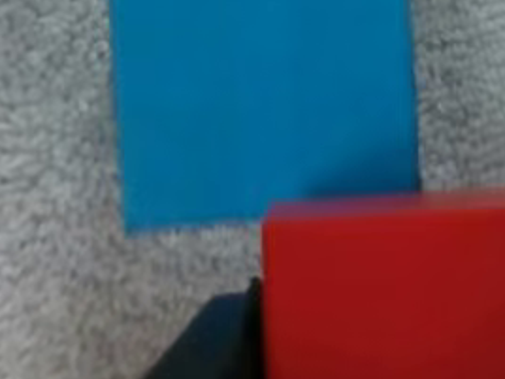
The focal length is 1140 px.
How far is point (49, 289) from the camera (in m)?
0.175
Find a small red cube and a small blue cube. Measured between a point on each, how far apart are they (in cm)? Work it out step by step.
Small red cube: pixel (460, 334), depth ≈ 9.6 cm
Small blue cube: pixel (264, 42), depth ≈ 14.8 cm
Difference across the image ≈ 3.4 cm
Depth difference = 14.8 - 9.6 = 5.2 cm
Straight-line distance = √(difference across the image² + depth difference²) = √(3.4² + 5.2²) = 6.2 cm
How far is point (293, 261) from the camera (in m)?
0.096
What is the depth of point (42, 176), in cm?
17.6
